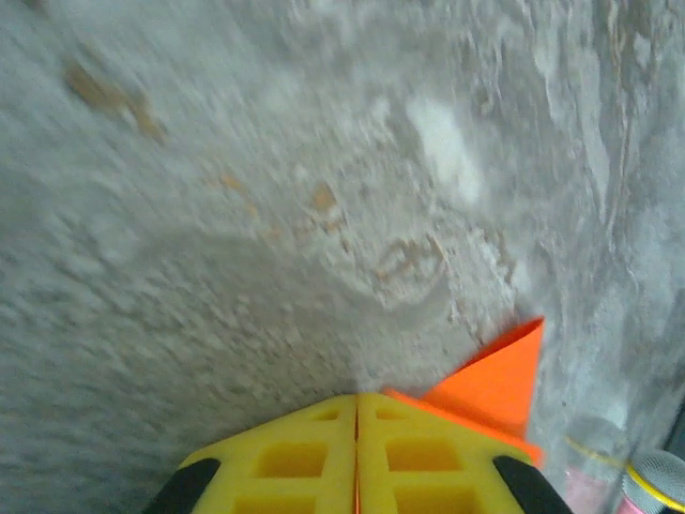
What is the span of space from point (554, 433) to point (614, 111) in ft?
0.48

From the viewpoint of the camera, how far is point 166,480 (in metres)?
0.07

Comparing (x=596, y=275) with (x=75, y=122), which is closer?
(x=75, y=122)

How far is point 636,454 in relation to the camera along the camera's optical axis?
0.37 metres

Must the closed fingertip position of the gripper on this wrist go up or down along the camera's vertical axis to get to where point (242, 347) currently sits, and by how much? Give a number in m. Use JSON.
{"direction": "up", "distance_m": 0.020}

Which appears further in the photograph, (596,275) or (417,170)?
(596,275)

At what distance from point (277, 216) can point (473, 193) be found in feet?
0.17

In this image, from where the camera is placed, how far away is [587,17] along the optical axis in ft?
0.35

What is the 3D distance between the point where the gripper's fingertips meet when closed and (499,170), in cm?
6.7

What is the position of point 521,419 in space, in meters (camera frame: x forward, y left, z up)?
(0.145, -0.060, -0.056)

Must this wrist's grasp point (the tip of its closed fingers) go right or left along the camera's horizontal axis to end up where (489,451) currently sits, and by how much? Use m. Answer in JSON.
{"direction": "right", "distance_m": 0.021}

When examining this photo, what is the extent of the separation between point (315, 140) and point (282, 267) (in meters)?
0.02

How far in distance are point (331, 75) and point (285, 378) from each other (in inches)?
2.09

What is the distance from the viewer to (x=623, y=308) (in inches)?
8.31

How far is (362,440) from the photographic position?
0.07 meters

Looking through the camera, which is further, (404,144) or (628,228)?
(628,228)

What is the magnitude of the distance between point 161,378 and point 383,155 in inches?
2.06

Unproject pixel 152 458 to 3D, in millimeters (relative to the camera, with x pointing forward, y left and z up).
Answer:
(65, 31, -31)

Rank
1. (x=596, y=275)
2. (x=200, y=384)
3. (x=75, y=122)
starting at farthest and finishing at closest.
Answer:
(x=596, y=275)
(x=200, y=384)
(x=75, y=122)

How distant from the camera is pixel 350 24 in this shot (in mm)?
64

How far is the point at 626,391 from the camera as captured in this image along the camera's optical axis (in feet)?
0.90

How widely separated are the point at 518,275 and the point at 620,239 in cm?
8.3

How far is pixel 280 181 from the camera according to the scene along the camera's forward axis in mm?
65

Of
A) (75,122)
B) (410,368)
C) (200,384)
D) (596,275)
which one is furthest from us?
(596,275)

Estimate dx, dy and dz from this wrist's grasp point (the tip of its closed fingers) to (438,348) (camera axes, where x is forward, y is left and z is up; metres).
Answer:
(0.016, -0.022, 0.011)

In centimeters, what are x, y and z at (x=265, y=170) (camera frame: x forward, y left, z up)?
(6.3, 1.2, 1.3)

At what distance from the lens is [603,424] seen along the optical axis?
26.1 cm
